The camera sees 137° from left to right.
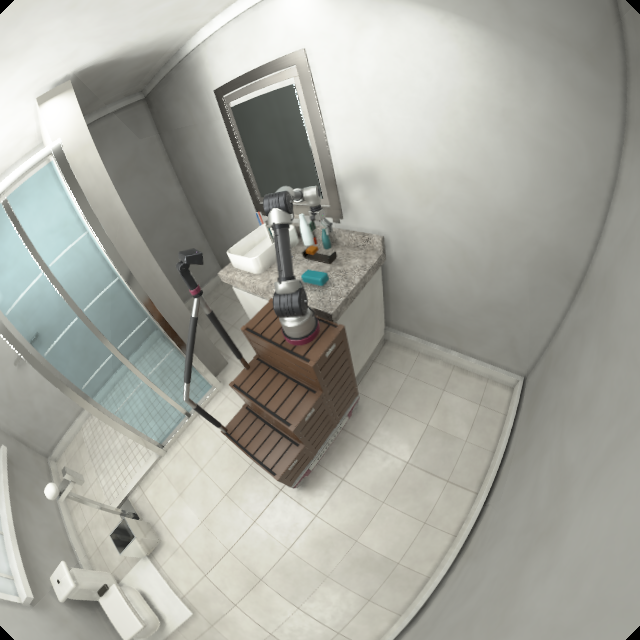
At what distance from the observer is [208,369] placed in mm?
2198

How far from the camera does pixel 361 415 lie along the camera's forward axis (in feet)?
5.867

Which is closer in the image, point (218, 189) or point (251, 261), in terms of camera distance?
point (251, 261)

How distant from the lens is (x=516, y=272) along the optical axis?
112.0cm

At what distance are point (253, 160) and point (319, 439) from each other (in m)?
1.919

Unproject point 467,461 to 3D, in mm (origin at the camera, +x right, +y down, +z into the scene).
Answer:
(950, 911, 1369)

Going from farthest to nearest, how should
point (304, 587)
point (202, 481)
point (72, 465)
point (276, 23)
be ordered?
point (72, 465), point (202, 481), point (304, 587), point (276, 23)

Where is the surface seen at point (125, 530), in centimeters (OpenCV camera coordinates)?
(-147.4, 159.5, 117.8)

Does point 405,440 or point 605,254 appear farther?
point 405,440

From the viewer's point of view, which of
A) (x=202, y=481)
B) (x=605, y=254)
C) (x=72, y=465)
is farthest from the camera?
(x=72, y=465)

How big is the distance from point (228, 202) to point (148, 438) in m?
2.188

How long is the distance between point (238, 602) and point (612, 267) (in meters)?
2.611

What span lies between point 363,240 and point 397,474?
58.98 inches

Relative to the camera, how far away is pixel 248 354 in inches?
94.82

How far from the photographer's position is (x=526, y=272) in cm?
107.7

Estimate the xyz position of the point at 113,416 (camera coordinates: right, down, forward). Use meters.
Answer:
(-1.483, 0.693, 1.426)

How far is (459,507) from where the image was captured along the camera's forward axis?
46.56 inches

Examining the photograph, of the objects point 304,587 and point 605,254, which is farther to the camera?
point 304,587

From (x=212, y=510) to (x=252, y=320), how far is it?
1410 millimetres

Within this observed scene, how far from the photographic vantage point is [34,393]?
5.246 feet

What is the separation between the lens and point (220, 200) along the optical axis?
2264 mm

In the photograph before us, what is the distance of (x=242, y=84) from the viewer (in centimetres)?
117.6

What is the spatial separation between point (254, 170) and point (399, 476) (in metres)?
2.323
